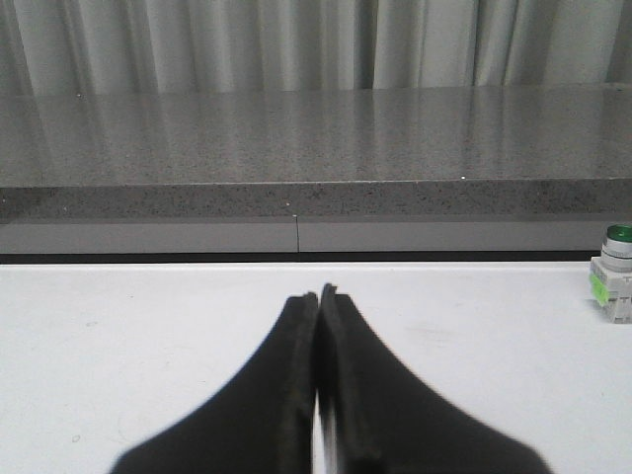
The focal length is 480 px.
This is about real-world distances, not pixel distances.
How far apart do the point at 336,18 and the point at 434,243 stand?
2.319ft

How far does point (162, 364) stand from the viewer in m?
0.395

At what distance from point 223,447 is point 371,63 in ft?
3.633

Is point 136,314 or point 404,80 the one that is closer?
point 136,314

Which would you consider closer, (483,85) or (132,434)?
(132,434)

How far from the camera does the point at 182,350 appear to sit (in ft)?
1.351

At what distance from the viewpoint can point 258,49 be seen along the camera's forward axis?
3.690ft

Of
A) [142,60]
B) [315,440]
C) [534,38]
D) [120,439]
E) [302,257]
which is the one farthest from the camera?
[142,60]

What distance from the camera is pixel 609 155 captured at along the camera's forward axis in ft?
1.806

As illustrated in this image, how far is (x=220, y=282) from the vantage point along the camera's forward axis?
20.12 inches

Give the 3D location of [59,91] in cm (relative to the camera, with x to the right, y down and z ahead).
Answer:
(-61.3, -29.5, 116.4)

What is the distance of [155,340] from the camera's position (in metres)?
0.424

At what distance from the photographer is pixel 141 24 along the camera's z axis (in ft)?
3.609

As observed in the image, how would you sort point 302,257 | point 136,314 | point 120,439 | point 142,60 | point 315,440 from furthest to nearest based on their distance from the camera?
1. point 142,60
2. point 302,257
3. point 136,314
4. point 120,439
5. point 315,440

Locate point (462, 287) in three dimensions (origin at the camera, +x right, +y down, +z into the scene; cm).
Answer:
(14.6, 7.3, 48.6)

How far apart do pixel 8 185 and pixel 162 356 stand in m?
0.287

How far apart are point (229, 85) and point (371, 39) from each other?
0.338 meters

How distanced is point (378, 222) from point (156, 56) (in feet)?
2.640

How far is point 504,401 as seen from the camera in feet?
1.141

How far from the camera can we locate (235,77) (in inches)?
44.03

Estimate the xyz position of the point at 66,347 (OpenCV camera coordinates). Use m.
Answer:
(-0.215, 0.114, 0.420)

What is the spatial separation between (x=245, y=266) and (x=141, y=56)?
804 mm

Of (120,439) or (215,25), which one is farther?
(215,25)
